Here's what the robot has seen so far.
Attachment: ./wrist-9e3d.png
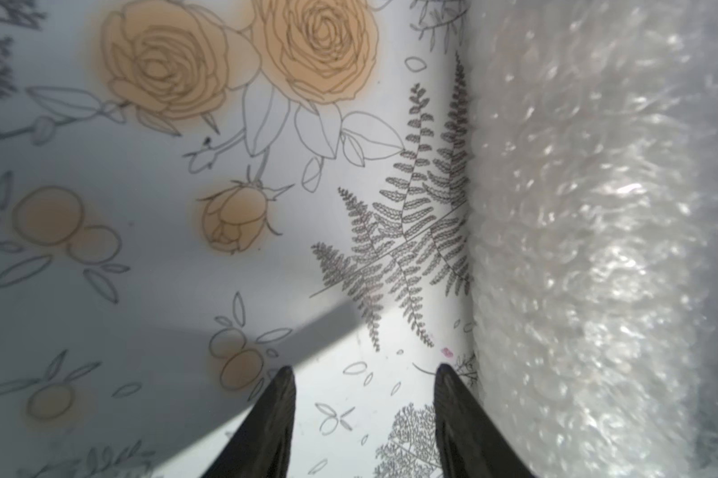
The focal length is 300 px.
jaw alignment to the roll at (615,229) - right by 67 millimetres / up by 47 millimetres
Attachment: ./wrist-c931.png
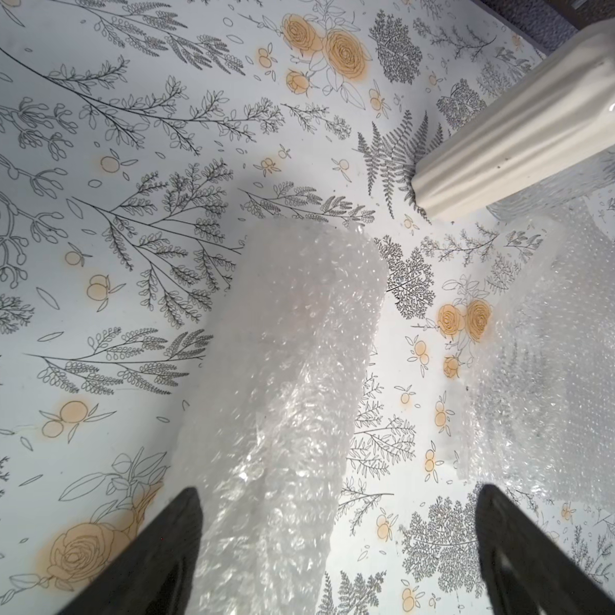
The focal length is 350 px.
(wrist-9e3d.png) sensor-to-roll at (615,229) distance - 79 millimetres
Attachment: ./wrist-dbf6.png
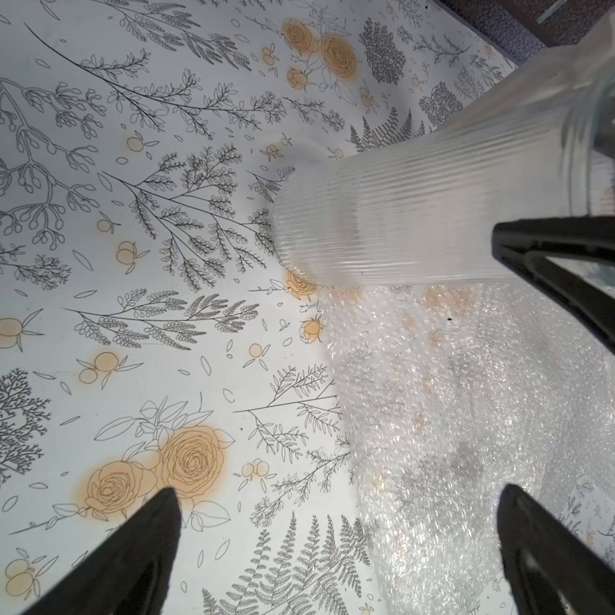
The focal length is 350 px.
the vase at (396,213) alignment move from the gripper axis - right by 34 millimetres / up by 45 millimetres
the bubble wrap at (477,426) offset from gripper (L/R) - right by 151 millimetres
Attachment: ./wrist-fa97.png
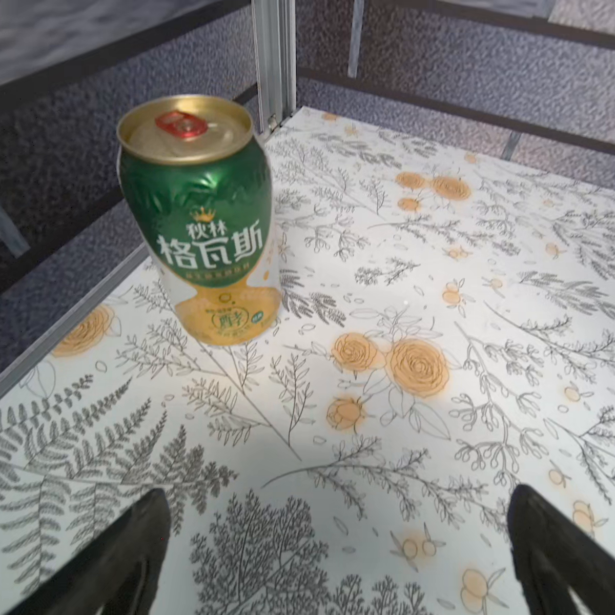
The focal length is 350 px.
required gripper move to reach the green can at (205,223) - left by 52 millimetres / up by 52 millimetres / forward by 77 millimetres
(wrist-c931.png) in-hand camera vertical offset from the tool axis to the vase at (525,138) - up by 78 millimetres
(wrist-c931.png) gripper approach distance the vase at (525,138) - 165 millimetres
